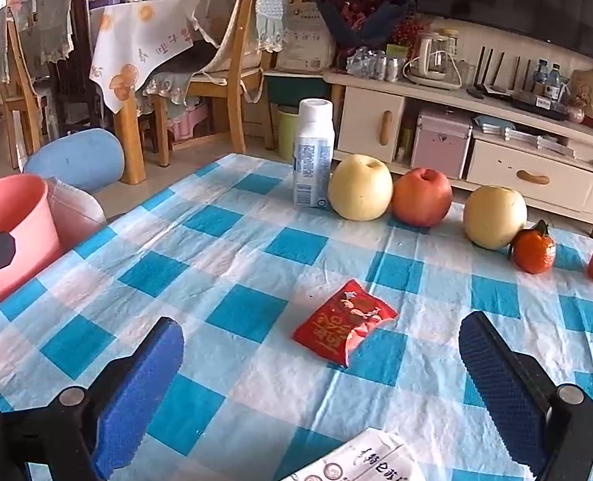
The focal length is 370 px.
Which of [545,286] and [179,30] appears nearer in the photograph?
[545,286]

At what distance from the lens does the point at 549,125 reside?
3.681 feet

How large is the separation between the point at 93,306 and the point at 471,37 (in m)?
1.69

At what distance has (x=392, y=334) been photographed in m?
0.30

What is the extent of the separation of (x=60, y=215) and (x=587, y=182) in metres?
1.68

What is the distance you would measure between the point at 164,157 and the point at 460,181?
52.38 inches

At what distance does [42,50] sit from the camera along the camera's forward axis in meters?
1.17

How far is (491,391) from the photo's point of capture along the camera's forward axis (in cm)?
8.6

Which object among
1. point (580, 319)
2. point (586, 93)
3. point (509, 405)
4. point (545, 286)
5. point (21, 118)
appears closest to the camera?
point (509, 405)

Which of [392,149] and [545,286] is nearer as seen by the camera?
[545,286]

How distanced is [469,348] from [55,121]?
199.3cm

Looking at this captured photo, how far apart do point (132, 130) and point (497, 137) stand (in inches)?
58.66

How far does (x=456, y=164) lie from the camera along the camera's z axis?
1317mm

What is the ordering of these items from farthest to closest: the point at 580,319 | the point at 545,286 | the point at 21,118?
the point at 21,118, the point at 545,286, the point at 580,319

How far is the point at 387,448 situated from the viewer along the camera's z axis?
197mm

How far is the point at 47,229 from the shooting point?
1.219 feet

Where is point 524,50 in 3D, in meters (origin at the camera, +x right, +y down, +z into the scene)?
(1.012, -0.839, 1.235)

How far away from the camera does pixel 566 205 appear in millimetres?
1210

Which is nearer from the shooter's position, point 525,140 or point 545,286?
point 545,286

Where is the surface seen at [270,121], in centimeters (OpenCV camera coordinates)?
(-13.4, -59.2, 175.3)

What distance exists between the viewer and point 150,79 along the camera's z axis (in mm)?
1395

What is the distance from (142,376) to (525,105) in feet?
5.12

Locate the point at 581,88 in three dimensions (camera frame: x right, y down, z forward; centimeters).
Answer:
(124.7, -65.5, 114.0)
